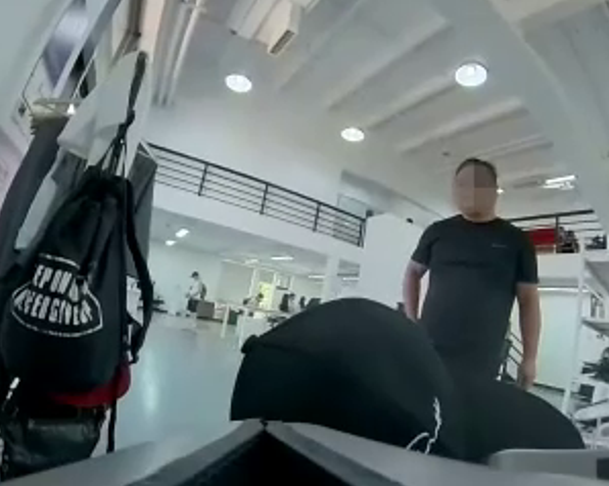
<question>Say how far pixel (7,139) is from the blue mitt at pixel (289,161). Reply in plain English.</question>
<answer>I can't spot any blue mitt.</answer>
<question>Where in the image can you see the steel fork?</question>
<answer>This photo doesn't show any steel fork.</answer>
<question>Point to the cap, then give the depth in m.</question>
<answer>(342,366), 0.16 m</answer>
